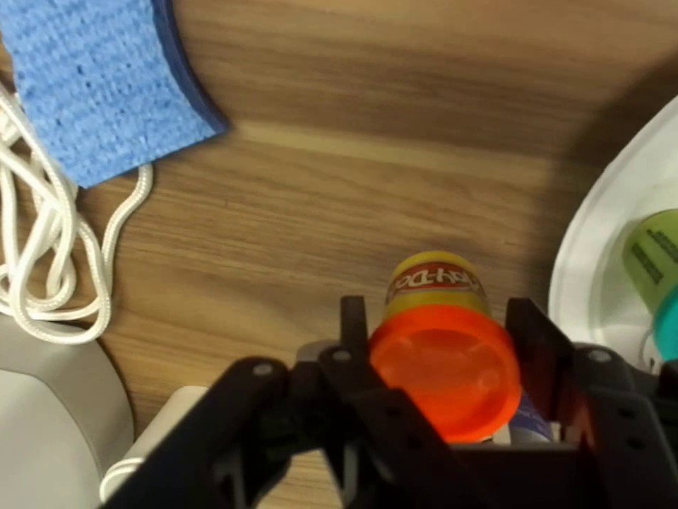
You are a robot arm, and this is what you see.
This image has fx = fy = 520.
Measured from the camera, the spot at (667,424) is 11.4 centimetres away.
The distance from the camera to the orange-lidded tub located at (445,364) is 16.2 centimetres.
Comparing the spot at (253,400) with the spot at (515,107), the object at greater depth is the spot at (515,107).
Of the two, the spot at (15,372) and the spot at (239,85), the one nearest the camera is the spot at (239,85).
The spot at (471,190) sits 22.4 centimetres from the camera.
